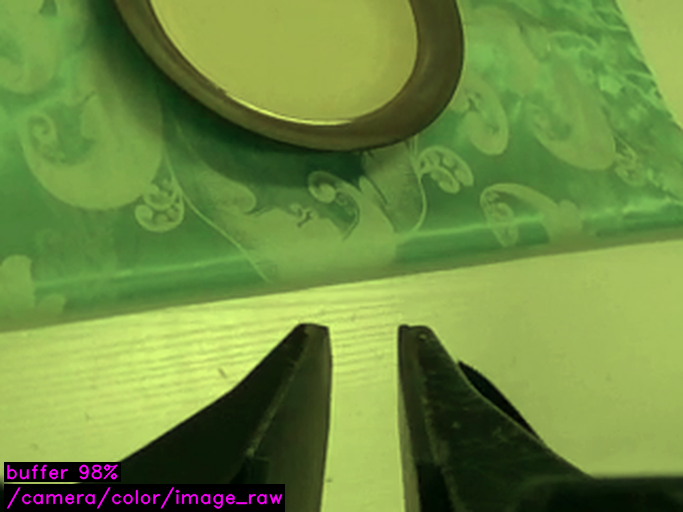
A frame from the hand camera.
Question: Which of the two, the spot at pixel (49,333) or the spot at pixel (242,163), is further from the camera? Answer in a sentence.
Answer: Of the two, the spot at pixel (49,333) and the spot at pixel (242,163), the farther is the spot at pixel (242,163).

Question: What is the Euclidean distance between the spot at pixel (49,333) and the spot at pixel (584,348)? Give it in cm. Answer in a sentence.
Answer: Measured in 3D, the distance from the spot at pixel (49,333) to the spot at pixel (584,348) is 30.5 cm.

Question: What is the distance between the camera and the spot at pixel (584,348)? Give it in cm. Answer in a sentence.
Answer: From the viewpoint of this photo, the spot at pixel (584,348) is 49.9 cm away.

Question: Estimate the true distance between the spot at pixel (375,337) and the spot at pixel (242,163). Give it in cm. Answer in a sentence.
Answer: In the real scene, the spot at pixel (375,337) and the spot at pixel (242,163) are separated by 11.9 cm, point to point.

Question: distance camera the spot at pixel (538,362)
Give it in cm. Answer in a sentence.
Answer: By my estimate, the spot at pixel (538,362) is 48.1 cm from the camera.

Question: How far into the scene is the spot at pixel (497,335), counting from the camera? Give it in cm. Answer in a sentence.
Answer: The spot at pixel (497,335) is at a depth of 47.8 cm.

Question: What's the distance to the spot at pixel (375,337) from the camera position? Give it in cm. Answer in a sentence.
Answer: Measured from the camera, the spot at pixel (375,337) is 44.6 cm away.

